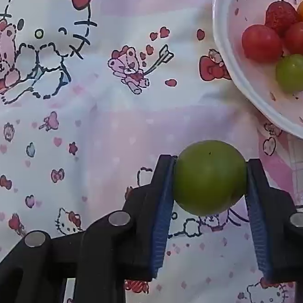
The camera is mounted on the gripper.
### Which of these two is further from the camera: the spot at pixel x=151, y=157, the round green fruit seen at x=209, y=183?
the spot at pixel x=151, y=157

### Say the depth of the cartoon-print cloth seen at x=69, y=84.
~18.5 centimeters

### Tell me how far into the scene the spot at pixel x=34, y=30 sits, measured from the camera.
~18.9 centimeters

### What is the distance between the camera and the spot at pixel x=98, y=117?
~17.8 centimeters

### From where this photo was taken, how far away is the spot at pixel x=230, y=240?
~17.3 centimeters

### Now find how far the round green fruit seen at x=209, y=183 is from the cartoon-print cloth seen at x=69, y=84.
~12.4 centimeters

